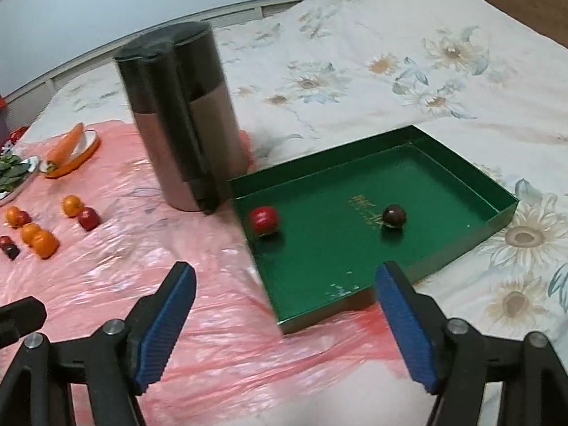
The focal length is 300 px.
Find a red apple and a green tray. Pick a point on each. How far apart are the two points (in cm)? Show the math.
Red apple: at (265, 215), depth ≈ 32.3 cm
Green tray: at (317, 268), depth ≈ 29.5 cm
Offset across the image ≈ 7.4 cm
Depth offset = 32.3 - 29.5 = 2.8 cm
Distance = √(offset across the image² + depth offset²) = √(7.4² + 2.8²) = 7.9 cm
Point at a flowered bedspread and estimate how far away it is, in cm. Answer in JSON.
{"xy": [377, 53], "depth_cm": 69.7}
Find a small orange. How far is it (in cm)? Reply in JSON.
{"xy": [44, 242], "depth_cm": 34.2}
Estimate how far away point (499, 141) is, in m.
0.40
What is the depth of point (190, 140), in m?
0.29
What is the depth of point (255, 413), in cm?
17.6
